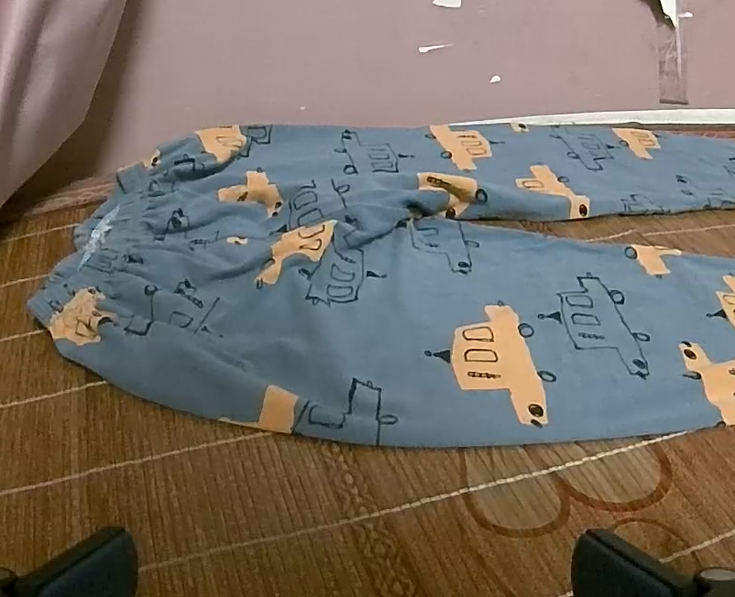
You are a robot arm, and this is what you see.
Is pixel <562, 523> farther from the camera than pixel <148, 78>, or is it the other way around? Answer in a sentence.
In terms of distance to the camera, between pixel <562, 523> and pixel <148, 78> the larger belongs to pixel <148, 78>.
Compute the depth of pixel <538, 152> in camera coordinates. [inches] Answer in a sentence.
Relative to the camera, pixel <538, 152> sits at a depth of 22.8 inches.
Say the depth of pixel <384, 78>. [inches] Tell me briefly.
In camera coordinates, pixel <384, 78> has a depth of 24.1 inches.
I want to know how far pixel <342, 494> is from the camera. [inches] Tell me briefly.
Measured from the camera, pixel <342, 494> is 10.8 inches away.
Find the distance between pixel <454, 272> and the camera. [inches] Tell me briefly.
The scene depth at pixel <454, 272> is 16.3 inches.
Tell me the distance between the camera and pixel <65, 153>. [inches] Answer in a sentence.
From where the picture was taken, pixel <65, 153> is about 21.3 inches away.
